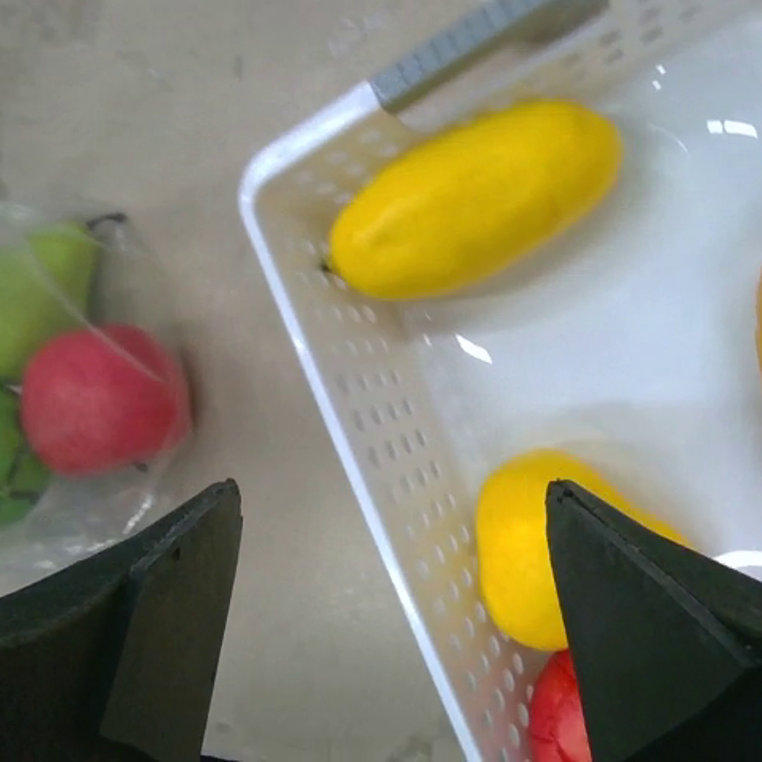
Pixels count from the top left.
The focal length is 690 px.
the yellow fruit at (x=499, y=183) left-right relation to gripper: right
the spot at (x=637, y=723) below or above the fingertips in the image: below
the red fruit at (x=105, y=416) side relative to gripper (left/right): left
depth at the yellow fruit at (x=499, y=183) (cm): 24.1
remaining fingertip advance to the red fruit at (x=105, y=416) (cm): 11.8
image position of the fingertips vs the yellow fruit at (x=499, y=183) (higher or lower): lower
